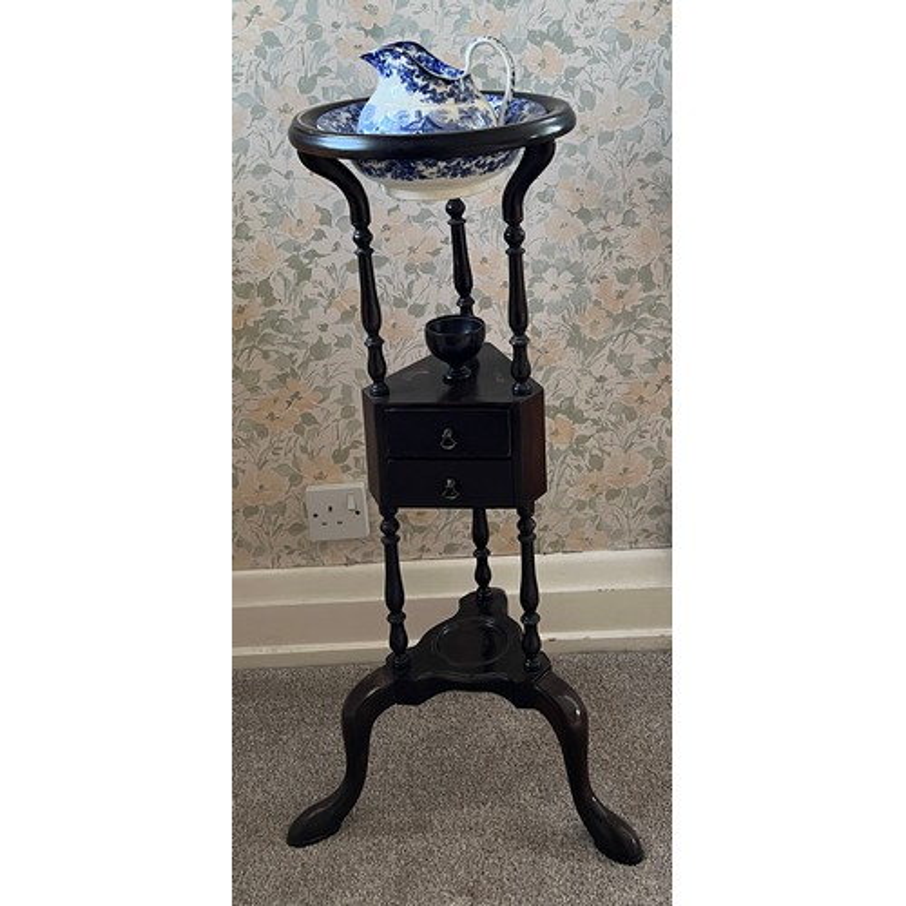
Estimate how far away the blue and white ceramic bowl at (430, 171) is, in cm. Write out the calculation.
Edges: (316, 123), (542, 114)
Real size ≈ 26.6 cm
Apparent size = √((542 - 316)² + (123 - 114)²) = 226 px
Focal length ≈ 1160 px
Depth = focal length × real size / apparent size = 1160 × 26.6 / 226 = 136.5 cm
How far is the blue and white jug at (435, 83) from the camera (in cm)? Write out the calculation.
Edges: (364, 105), (513, 97)
Real size ≈ 17.4 cm
Apparent size = √((513 - 364)² + (105 - 97)²) = 149 px
Depth = focal length × real size / apparent size = 1160 × 17.4 / 149 = 135.5 cm
